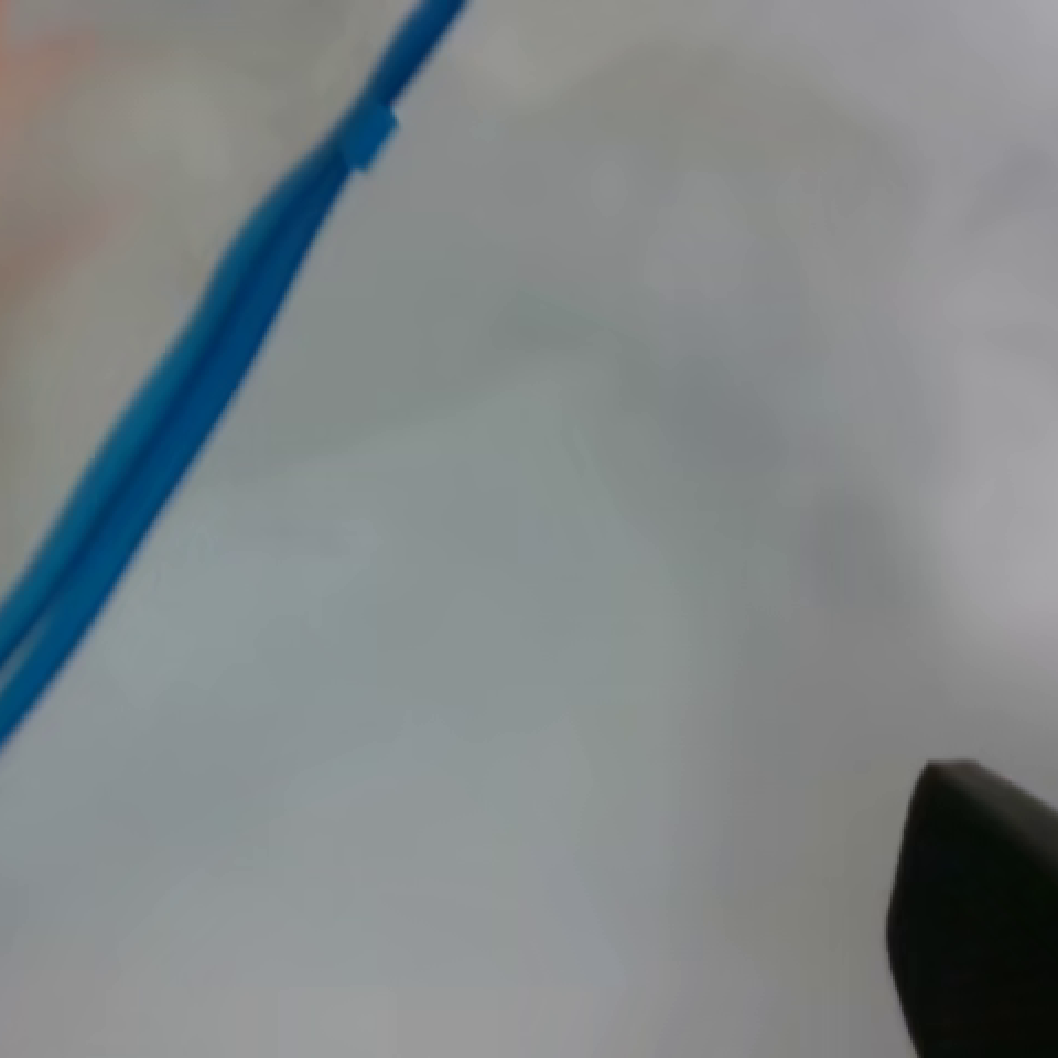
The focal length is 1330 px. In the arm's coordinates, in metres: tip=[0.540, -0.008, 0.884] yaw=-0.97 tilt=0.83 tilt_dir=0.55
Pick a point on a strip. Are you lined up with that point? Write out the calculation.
Strip: pixel (159, 441)
Spot straight below the gripper: (369, 1004)
Gap right in the picture ≈ -0.046 m
Gap up in the picture ≈ 0.117 m
Picture right, in the arm's axes = (cos(yaw), sin(yaw)) = (cos(-0.97), sin(-0.97)) = (0.565, -0.825)
Picture up, in the arm's axes = (-sin(yaw), cos(yaw)) = (0.825, 0.565)
Move = gap right × picture right + gap up × picture up = -0.046 × (0.565, -0.825) + 0.117 × (0.825, 0.565) = (0.071, 0.104) m
New position = tip + move = (0.540, -0.008) + (0.071, 0.104) = (0.611, 0.096) m
Length of the move = √(0.071² + 0.104²) = 0.126 m
Lined up (within 0.02 m)? 0.126 ≥ 0.02, so no
